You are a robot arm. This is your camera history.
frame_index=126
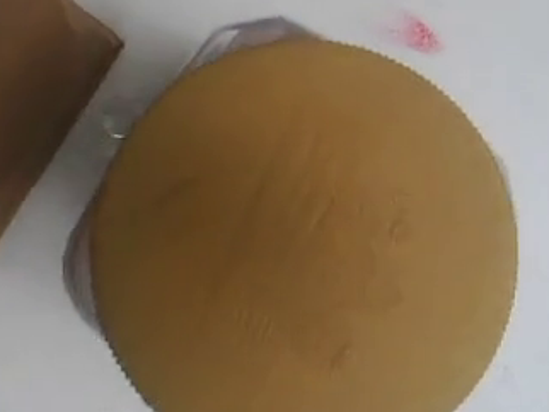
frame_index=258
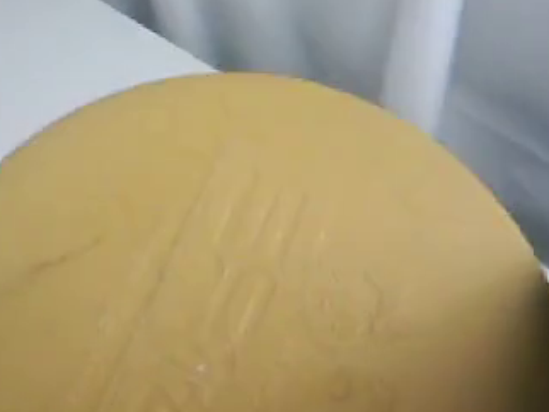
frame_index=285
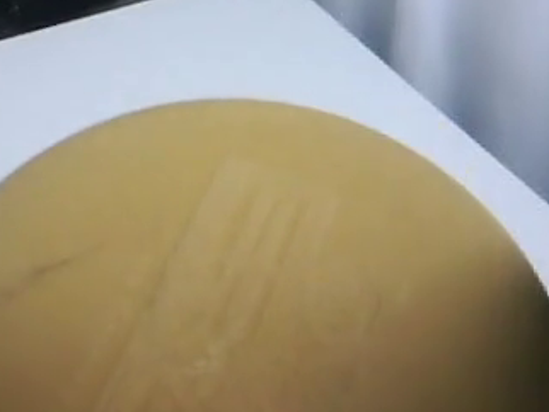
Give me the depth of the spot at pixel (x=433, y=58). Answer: Maybe 97.2 cm.
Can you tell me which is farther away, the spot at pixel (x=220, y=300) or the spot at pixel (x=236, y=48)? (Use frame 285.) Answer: It's the spot at pixel (x=236, y=48).
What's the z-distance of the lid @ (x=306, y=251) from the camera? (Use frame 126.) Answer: That's 18.6 cm.
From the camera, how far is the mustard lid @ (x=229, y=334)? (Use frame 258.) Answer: About 11.6 cm.
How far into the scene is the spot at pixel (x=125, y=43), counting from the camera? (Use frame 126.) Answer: That's 33.9 cm.
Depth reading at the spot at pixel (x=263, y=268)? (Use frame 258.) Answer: Maybe 11.9 cm.
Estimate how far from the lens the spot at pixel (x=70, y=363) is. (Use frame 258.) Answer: It's 11.3 cm away.
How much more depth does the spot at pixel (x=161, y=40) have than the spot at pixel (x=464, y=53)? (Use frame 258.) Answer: Around 17.0 cm deeper.
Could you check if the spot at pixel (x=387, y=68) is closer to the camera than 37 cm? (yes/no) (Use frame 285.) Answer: No.
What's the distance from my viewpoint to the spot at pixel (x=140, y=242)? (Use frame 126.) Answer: I'd say 18.3 cm.
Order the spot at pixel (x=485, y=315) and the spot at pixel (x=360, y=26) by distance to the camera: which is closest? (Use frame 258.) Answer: Should be the spot at pixel (x=485, y=315).
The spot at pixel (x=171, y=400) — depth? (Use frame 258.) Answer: It's about 11.3 cm away.
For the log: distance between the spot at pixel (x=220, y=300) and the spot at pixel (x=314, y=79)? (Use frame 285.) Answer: Straight line: 78.7 cm.
